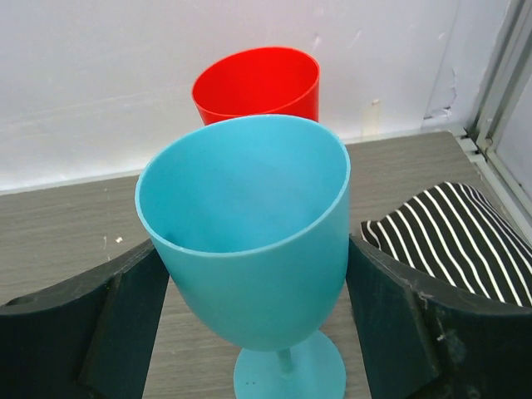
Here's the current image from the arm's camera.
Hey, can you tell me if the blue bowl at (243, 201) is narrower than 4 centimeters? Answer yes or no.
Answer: No.
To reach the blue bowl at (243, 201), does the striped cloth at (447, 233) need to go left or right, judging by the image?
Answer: Left.
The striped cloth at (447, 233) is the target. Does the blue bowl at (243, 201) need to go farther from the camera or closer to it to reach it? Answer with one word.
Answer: Farther.
